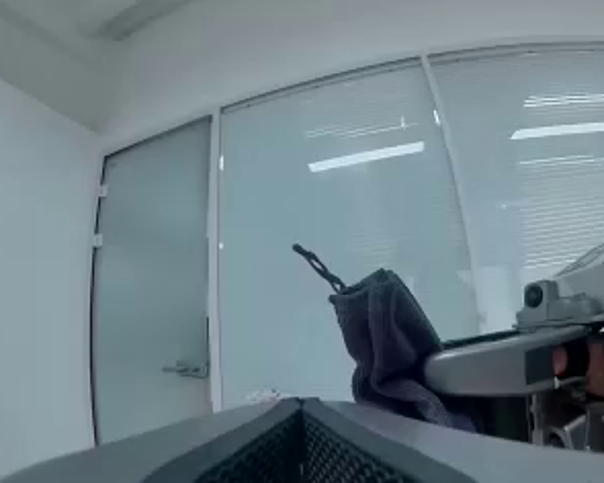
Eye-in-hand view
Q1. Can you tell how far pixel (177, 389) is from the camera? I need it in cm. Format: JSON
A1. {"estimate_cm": 136.6}

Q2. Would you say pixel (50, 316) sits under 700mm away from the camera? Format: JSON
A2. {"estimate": false}

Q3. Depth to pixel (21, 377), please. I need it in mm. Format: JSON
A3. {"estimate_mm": 1152}

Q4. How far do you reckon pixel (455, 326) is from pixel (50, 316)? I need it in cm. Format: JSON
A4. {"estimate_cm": 197.7}

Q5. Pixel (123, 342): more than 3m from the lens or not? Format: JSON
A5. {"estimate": false}

